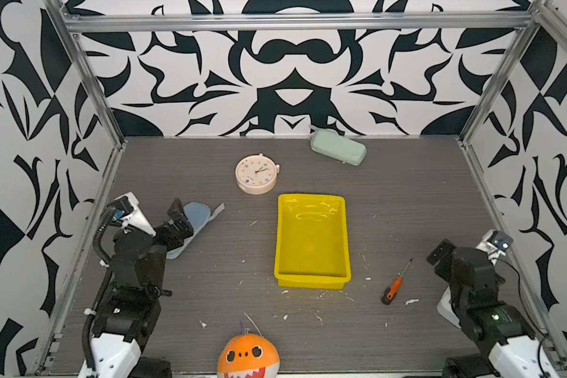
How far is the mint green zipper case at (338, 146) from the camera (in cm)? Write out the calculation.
Edges: (310, 134), (365, 157)
Physical span ≈ 19.3 cm
Apparent span = √((365 − 310)² + (157 − 134)²) = 60 px
Focal length ≈ 370 px
Distance from the camera = focal length × physical span ÷ apparent span = 370 × 19.3 ÷ 60 = 119.0 cm
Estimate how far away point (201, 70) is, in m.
1.087
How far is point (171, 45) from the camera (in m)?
1.024
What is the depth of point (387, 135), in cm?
126.7
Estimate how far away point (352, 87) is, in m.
1.138
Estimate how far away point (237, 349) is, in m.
0.739
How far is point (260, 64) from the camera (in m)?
1.074
